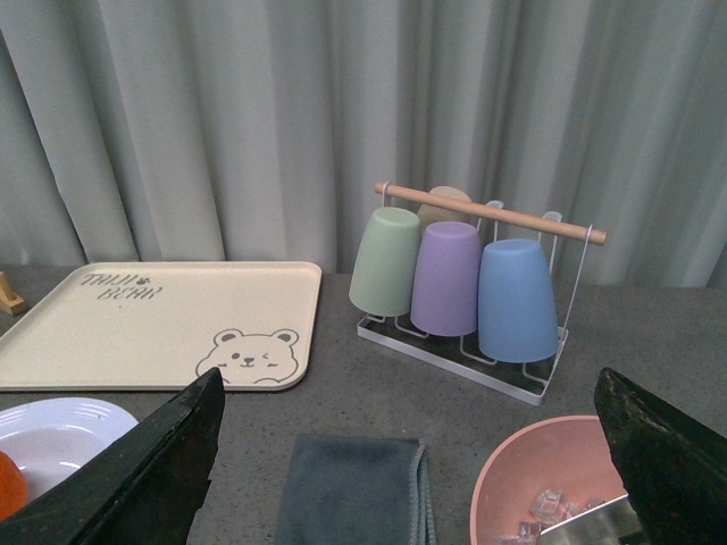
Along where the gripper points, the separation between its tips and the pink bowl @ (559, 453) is 15 cm.
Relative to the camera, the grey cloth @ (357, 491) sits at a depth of 37 cm.
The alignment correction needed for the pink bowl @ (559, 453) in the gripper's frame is 14 cm to the right and 21 cm down.
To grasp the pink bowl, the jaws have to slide right.
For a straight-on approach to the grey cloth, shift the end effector 1 cm to the left and 27 cm down.
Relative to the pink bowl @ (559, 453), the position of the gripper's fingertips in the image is higher.
